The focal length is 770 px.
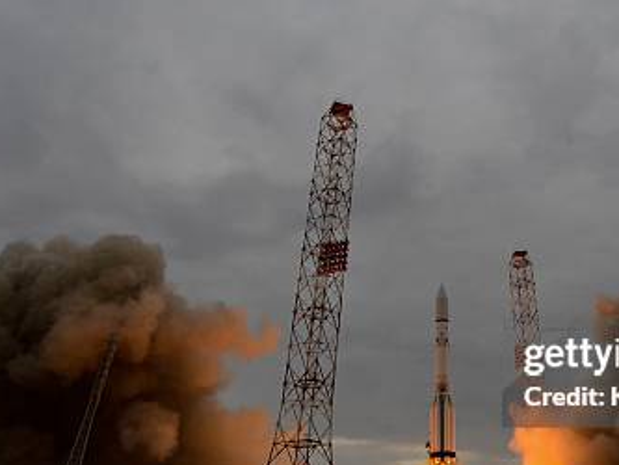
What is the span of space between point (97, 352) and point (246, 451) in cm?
1783

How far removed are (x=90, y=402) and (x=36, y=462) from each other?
787 centimetres

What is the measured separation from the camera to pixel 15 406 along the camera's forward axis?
72.4m

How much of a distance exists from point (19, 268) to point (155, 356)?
590 inches

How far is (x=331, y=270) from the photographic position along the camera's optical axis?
63295mm

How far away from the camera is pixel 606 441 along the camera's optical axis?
74724 mm

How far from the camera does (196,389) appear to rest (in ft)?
244

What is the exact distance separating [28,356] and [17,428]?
6.20 metres

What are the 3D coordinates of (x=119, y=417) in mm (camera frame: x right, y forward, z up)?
(-16461, 70150, -16287)

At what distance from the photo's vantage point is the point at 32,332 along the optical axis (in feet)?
234

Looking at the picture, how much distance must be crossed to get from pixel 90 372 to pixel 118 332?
226 inches

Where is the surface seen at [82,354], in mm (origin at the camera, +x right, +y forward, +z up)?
(-18868, 67641, -10282)

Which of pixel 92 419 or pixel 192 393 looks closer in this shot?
pixel 92 419

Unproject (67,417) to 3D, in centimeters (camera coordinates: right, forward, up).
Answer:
(-2131, 7173, -1653)

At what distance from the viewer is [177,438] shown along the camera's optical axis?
238ft

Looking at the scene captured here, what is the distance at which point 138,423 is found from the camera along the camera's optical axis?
68.3 meters

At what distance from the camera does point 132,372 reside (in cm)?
7195

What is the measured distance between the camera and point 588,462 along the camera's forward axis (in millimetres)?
75209

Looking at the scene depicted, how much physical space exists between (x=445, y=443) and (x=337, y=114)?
1254 inches
